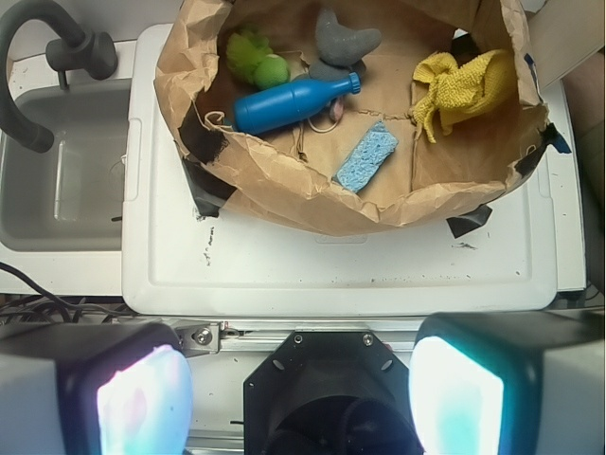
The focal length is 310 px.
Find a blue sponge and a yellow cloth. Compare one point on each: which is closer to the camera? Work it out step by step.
Blue sponge: at (377, 144), depth ≈ 26.6 cm
Yellow cloth: at (464, 92), depth ≈ 22.5 cm
Compare the depths: 22.5 < 26.6
Answer: yellow cloth
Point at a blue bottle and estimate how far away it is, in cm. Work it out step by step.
Location: (289, 103)
Edges: (235, 120), (359, 81)
Apparent size = √((359 - 235)² + (120 - 81)²) = 130 px
Actual size ≈ 11.0 cm
Distance = focal length × actual size / apparent size = 310 × 11.0 / 130 = 26.2 cm
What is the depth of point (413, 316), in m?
0.279
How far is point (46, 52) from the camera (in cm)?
29.3
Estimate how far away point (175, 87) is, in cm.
18.1
